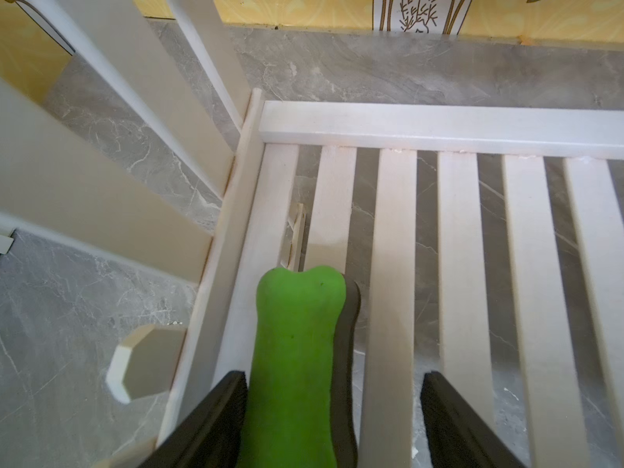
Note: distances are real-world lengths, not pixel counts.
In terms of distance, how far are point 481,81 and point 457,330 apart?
0.326m

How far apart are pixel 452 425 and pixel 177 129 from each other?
122 mm

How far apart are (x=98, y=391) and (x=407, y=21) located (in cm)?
53.1

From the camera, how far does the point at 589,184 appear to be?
117mm

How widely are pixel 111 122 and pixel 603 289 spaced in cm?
47.6

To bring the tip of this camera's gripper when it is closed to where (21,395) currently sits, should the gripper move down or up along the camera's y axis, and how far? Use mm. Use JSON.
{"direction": "down", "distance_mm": 83}

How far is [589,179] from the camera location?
117mm

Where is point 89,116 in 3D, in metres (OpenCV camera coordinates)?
(-0.283, -0.140, 0.359)

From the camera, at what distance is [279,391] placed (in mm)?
87

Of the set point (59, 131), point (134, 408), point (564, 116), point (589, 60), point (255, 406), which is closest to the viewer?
point (59, 131)

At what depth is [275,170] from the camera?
5.65 inches

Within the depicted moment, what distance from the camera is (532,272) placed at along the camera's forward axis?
10.9 centimetres

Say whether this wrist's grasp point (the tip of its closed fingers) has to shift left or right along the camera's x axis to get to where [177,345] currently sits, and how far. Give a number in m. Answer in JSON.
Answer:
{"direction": "left", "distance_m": 0.059}

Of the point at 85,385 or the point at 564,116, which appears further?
the point at 85,385

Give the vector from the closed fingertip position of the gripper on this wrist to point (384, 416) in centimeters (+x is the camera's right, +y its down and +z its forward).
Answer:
(2.0, 1.4, 0.4)

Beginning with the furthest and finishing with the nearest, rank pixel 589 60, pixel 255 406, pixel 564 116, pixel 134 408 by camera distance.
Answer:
pixel 589 60 > pixel 134 408 > pixel 564 116 > pixel 255 406

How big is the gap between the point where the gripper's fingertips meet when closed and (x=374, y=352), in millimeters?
23

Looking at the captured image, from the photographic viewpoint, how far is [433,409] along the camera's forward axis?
0.082 m

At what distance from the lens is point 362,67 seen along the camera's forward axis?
0.336 meters

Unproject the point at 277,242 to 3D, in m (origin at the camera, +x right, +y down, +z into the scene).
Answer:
(-0.016, 0.004, 0.130)

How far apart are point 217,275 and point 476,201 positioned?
12.5 cm

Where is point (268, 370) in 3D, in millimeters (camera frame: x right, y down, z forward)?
(-14, 43, 90)

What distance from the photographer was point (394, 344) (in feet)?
0.353

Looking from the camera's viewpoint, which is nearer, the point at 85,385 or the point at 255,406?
the point at 255,406

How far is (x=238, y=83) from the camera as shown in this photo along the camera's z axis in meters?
0.129

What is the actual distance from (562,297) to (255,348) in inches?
5.02

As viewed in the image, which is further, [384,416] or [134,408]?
[134,408]
